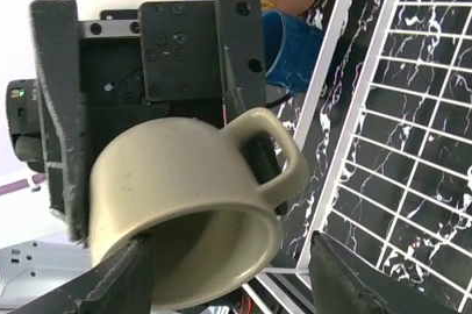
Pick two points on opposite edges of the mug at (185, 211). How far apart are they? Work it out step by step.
Actual span ≈ 6.5 cm
Edge pixels: (90, 223), (285, 200)
Span in the image = sqrt((285 - 90)^2 + (223 - 200)^2) = 196 px
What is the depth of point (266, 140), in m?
0.180
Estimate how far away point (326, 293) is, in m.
0.119
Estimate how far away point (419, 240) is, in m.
0.428
